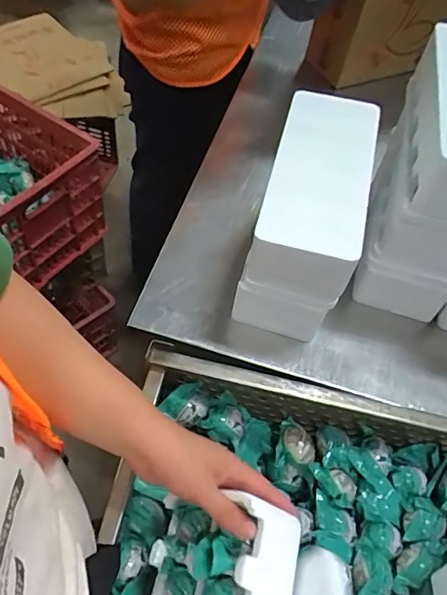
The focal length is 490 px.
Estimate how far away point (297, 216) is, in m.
0.627
